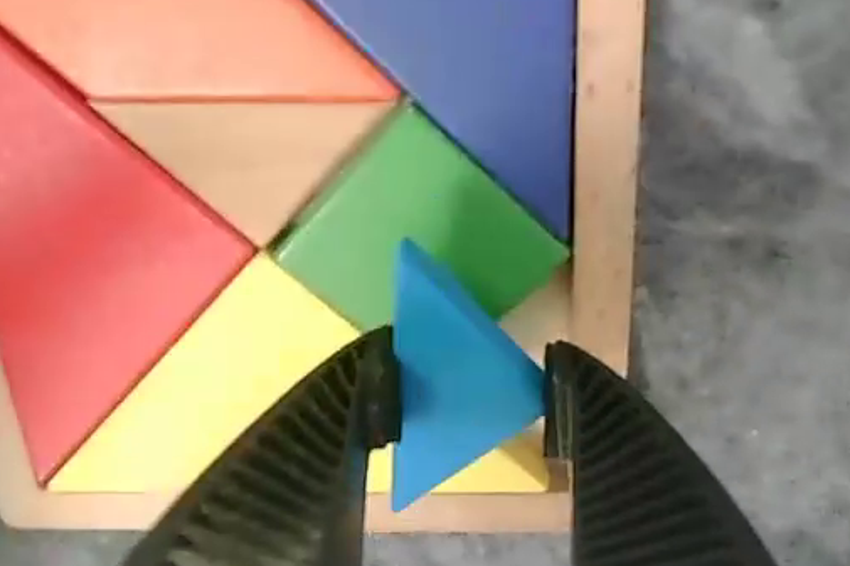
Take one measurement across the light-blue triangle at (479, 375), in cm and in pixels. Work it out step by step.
Physical size ≈ 2.2 cm
Opposite edges: (400, 375), (540, 376)
Apparent size = √((540 − 400)² + (376 − 375)²) = 140 px
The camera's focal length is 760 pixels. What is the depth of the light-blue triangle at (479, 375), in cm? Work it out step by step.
Distance = focal length × physical size / apparent size = 760 × 2.2 / 140 = 11.9 cm
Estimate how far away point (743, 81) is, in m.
0.126
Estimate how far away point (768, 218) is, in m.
0.135
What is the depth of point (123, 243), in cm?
13.7
